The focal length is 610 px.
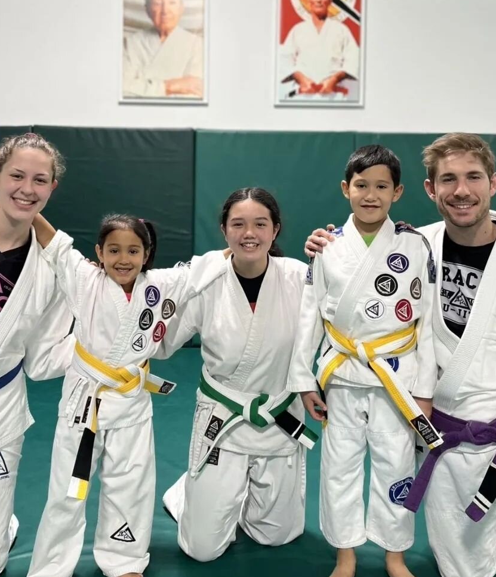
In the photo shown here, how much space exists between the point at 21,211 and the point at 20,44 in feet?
14.4

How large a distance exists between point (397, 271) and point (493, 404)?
1.81 feet

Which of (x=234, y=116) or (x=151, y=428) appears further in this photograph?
(x=234, y=116)

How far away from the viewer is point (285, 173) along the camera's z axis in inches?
231

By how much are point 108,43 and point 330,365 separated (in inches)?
186

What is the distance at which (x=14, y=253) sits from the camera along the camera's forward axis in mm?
2177

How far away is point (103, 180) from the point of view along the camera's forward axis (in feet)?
19.0

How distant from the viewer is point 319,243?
2.25 metres

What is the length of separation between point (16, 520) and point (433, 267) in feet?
6.23

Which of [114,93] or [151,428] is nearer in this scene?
[151,428]

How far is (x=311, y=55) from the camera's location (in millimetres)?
5832

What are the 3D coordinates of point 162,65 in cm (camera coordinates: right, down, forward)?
(-83, -216, 579)

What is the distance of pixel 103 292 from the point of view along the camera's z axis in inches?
84.3

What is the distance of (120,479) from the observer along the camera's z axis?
2.16 metres

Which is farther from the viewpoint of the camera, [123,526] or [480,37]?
[480,37]

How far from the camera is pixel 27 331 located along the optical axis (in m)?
2.20

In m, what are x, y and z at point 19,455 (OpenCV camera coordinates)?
(-0.84, 0.61, 2.26)

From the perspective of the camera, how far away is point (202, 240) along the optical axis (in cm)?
595

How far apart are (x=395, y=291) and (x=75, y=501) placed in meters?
1.31

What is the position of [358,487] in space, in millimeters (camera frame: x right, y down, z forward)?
(386, 698, 2209)

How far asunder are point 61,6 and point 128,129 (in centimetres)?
133
